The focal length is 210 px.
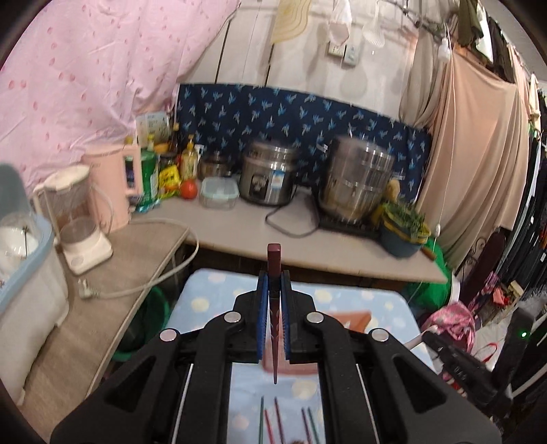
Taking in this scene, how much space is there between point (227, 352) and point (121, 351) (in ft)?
2.09

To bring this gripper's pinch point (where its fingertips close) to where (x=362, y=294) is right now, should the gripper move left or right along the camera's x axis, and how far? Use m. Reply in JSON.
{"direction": "right", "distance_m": 0.274}

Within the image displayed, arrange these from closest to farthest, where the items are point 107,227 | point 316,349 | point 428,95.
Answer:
point 316,349 < point 107,227 < point 428,95

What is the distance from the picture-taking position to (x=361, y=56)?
0.85m

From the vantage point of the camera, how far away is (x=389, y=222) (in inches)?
29.40

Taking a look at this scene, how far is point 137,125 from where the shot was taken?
756mm

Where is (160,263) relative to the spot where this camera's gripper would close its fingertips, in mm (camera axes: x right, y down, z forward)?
(-281, 68, 330)

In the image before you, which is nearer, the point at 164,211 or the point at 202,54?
the point at 164,211

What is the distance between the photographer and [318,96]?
89.7 centimetres

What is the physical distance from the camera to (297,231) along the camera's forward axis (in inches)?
30.77

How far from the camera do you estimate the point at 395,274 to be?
0.65m

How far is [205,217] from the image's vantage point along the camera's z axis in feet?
2.42

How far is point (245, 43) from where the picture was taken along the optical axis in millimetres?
852

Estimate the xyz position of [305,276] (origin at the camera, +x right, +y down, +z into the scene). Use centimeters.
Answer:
(10.8, 18.8, 69.6)

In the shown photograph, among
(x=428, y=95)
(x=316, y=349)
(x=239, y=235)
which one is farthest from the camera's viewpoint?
(x=428, y=95)

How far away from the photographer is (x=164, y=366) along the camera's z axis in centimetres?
4.6

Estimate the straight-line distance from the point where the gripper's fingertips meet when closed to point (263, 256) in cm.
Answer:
50.1

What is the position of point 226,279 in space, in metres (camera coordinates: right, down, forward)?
(-0.133, 0.161, 0.561)

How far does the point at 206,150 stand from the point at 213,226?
2.005 feet

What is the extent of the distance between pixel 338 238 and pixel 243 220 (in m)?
0.38

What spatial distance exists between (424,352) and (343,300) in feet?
1.02

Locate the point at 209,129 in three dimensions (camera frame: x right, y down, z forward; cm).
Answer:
(-35.3, -50.5, 103.7)

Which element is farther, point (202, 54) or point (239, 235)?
point (202, 54)

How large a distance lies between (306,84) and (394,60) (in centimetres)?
60.6

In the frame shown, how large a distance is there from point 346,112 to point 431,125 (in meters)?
0.55

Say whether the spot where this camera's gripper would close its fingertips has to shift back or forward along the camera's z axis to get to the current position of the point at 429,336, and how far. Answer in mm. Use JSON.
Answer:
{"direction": "forward", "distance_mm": 61}

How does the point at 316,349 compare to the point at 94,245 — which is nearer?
the point at 316,349
